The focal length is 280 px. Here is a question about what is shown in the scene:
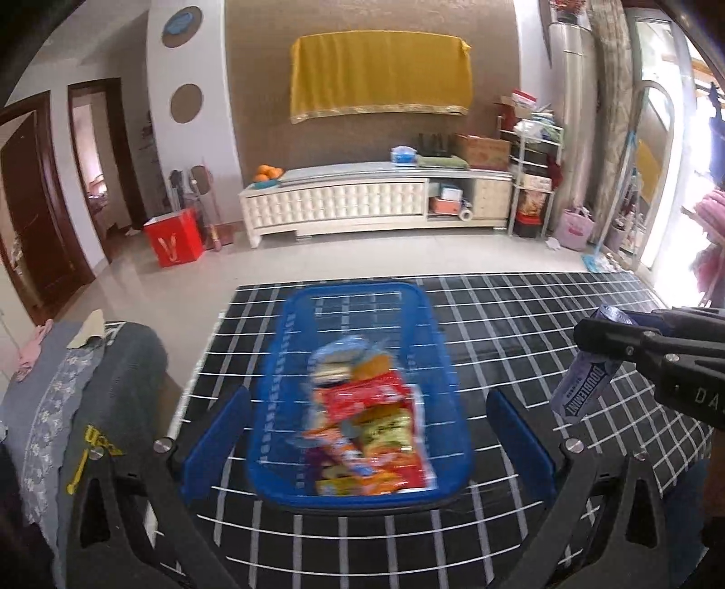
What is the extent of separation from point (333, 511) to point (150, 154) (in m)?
3.538

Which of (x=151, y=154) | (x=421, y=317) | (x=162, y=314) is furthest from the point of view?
(x=151, y=154)

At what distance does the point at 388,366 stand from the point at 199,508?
1.042ft

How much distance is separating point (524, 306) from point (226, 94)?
2098 millimetres

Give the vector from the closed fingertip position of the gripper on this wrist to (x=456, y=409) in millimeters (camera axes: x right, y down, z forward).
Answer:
(76, 53, 83)

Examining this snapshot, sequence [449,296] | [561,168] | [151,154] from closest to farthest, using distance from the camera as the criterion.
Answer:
[449,296] < [561,168] < [151,154]

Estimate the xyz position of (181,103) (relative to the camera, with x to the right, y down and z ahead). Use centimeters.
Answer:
(-135.0, -145.9, 126.7)

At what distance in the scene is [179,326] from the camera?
1.168m

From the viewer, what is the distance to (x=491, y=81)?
1.339m

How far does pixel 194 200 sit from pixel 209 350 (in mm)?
1754

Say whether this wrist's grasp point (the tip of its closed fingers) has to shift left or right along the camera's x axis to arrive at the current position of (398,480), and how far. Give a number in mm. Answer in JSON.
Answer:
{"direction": "right", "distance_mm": 27}

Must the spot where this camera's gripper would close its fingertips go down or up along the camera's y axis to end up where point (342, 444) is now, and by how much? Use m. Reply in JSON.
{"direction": "down", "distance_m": 0.099}

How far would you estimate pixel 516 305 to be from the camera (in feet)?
1.662

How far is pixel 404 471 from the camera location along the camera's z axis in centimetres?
21.7

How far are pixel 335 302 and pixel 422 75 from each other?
178.1 centimetres

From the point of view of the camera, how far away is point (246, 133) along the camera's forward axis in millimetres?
1558

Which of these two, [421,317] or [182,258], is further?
[182,258]

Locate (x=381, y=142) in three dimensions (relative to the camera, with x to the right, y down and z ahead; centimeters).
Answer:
(10.0, -110.5, 166.8)

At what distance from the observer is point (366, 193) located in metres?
1.566

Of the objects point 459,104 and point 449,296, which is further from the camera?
point 459,104

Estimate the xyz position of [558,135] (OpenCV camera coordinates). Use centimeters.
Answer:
(125.0, -110.7, 123.9)

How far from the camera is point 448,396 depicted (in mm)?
231

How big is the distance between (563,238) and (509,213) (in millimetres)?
446

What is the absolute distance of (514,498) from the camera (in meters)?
0.236

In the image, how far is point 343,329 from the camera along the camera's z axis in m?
0.392

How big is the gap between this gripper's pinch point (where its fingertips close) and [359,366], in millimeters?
224
